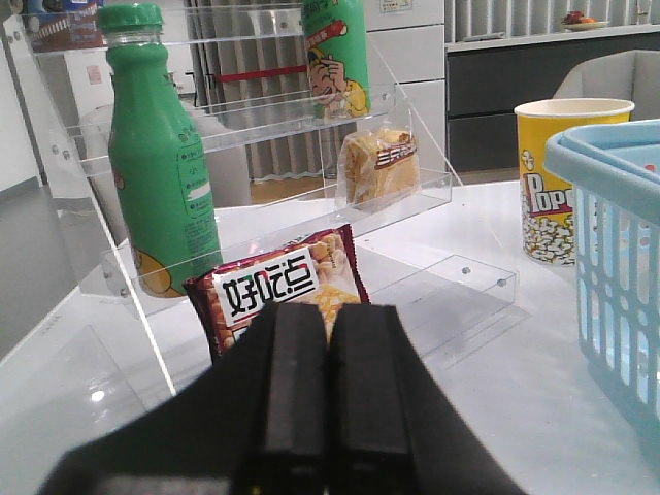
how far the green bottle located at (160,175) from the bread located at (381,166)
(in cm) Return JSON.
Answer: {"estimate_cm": 21.5}
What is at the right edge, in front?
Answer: It is a light blue plastic basket with slatted sides.
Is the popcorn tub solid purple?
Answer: No, the popcorn tub is yellow and white with some red.
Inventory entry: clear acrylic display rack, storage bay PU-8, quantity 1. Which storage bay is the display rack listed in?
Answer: The display rack is listed in storage bay PU-8.
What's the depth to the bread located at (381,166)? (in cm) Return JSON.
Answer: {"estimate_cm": 48.7}
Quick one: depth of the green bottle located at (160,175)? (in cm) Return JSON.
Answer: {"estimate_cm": 35.3}
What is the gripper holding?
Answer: The gripper doesn't appear to be holding anything.
